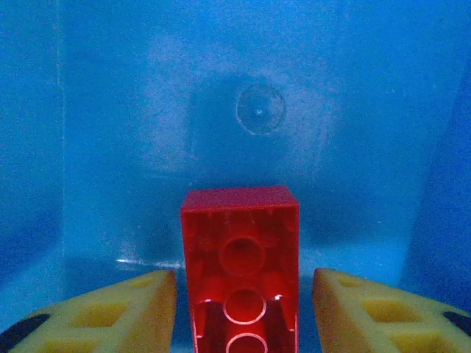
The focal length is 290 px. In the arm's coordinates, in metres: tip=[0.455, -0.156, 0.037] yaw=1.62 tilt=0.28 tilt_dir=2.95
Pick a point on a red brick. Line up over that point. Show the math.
Red brick: pixel (241, 243)
Spot straight below the gripper: (243, 285)
Error right in the image ~ -0.002 m
Error up in the image ~ 0.018 m
Image right, in the arm's axes = (cos(yaw), sin(yaw)) = (cos(1.62), sin(1.62)) = (-0.049, 0.999)
Image up, in the arm's axes = (-sin(yaw), cos(yaw)) = (-0.999, -0.049)
Move = error right * image right + error up * image up = -0.002 * (-0.049, 0.999) + 0.018 * (-0.999, -0.049) = (-0.018, -0.003) m
Target = tip + move = (0.455, -0.156) + (-0.018, -0.003) = (0.437, -0.159) m
Length of the move = sqrt((-0.018)**2 + (-0.003)**2) = 0.018 m
Lined up to begin with (within 0.02 m)? 0.018 < 0.02, so yes
